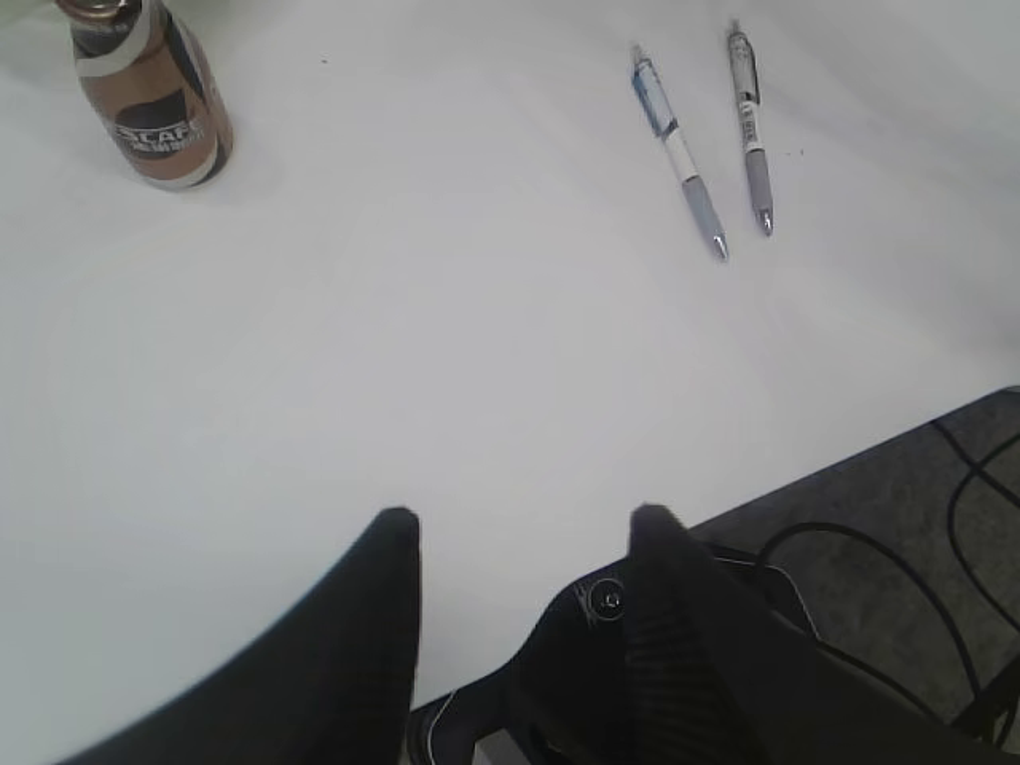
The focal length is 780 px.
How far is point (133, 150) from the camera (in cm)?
38.6
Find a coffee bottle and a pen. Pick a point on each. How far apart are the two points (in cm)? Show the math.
Coffee bottle: at (144, 67), depth ~ 33.5 cm
Pen: at (646, 83), depth ~ 48.4 cm
Difference in the image plane ~ 24.3 cm
Depth difference = 48.4 - 33.5 = 14.9 cm
Straight-line distance = sqrt(difference in the image plane**2 + depth difference**2) = sqrt(24.3**2 + 14.9**2) = 28.5 cm
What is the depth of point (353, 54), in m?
0.465
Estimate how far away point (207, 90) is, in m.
0.377
